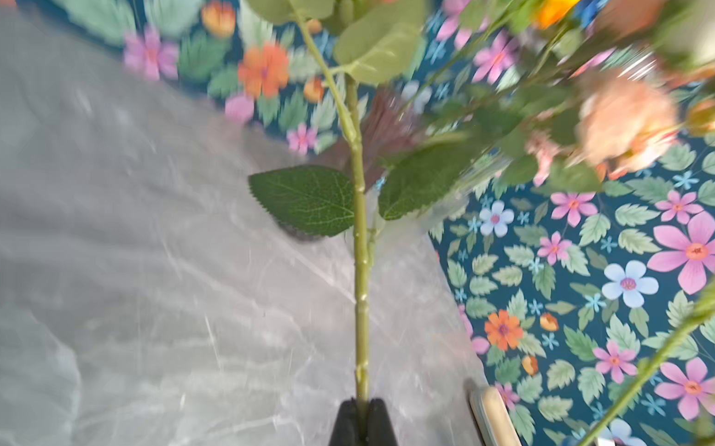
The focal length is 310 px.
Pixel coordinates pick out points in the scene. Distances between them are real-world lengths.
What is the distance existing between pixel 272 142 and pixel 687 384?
0.846m

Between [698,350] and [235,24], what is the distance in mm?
908

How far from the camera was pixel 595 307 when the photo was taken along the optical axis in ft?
2.102

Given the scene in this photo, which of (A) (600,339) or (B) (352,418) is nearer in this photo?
(B) (352,418)

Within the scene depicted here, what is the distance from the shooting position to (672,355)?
1.803 feet

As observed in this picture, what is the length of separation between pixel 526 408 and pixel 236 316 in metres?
0.705

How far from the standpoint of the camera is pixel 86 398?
0.209 m

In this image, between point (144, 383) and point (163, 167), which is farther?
point (163, 167)

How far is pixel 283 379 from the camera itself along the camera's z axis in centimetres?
32.1

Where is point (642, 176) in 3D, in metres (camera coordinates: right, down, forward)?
(0.601, -0.090, 0.638)

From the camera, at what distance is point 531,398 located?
679mm

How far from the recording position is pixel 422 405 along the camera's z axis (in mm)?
467

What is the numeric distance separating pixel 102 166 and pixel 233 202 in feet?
0.422

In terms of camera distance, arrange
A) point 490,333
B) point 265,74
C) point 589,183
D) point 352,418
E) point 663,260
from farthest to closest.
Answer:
point 490,333 → point 663,260 → point 265,74 → point 589,183 → point 352,418

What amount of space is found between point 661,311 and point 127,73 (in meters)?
0.940

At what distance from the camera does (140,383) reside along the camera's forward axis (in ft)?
0.767

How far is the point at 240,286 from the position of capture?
1.119 feet

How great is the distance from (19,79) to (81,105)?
42 mm

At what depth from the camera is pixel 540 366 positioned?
68.0cm

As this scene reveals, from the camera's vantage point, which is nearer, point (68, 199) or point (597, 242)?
point (68, 199)

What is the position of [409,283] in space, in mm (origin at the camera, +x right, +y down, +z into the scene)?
(110, 121, 637)

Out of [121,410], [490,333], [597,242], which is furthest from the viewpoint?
[490,333]

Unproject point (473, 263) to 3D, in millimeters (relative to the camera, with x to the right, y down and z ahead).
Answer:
(318, 106, 830)
